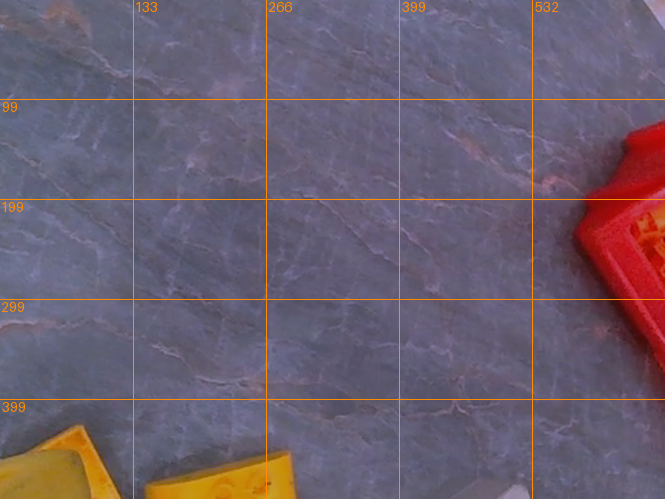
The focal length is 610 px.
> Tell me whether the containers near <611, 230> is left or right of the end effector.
Right.
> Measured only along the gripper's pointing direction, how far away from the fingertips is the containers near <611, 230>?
About 29.6 centimeters.
